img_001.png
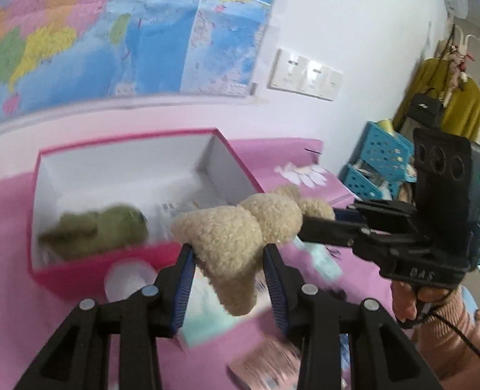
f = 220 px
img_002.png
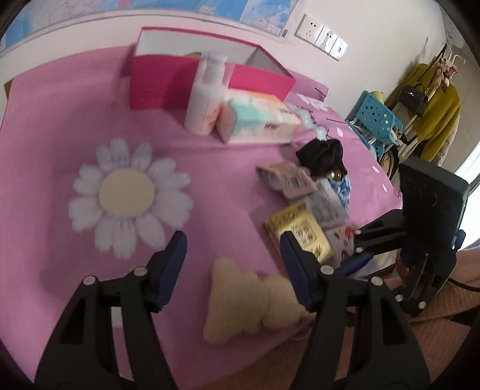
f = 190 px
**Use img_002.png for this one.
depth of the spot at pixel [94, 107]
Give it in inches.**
The camera is separated from the spot at pixel [94, 107] by 8.4 inches.

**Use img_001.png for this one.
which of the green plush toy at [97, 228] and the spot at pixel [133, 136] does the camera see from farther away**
Out of the green plush toy at [97, 228] and the spot at pixel [133, 136], the one further from the camera is the spot at pixel [133, 136].

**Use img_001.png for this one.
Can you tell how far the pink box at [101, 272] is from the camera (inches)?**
The pink box at [101, 272] is at a depth of 6.4 inches.

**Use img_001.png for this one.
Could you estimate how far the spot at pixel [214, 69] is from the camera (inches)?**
The range from the camera to the spot at pixel [214, 69] is 12.1 inches.

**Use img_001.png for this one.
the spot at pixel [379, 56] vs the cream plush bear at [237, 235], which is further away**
Between the spot at pixel [379, 56] and the cream plush bear at [237, 235], the more distant from the lens is the spot at pixel [379, 56].

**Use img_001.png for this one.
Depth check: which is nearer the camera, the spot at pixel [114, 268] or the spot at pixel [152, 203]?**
From the camera's viewpoint, the closer of the spot at pixel [114, 268] and the spot at pixel [152, 203] is the spot at pixel [114, 268].

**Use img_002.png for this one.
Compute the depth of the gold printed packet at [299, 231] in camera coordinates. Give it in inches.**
From where the picture was taken, the gold printed packet at [299, 231] is about 7.2 inches away.

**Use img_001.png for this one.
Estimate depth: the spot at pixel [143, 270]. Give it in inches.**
In camera coordinates, the spot at pixel [143, 270] has a depth of 5.4 inches.

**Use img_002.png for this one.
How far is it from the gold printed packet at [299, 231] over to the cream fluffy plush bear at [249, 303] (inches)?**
As the crow flies, the gold printed packet at [299, 231] to the cream fluffy plush bear at [249, 303] is 3.8 inches.

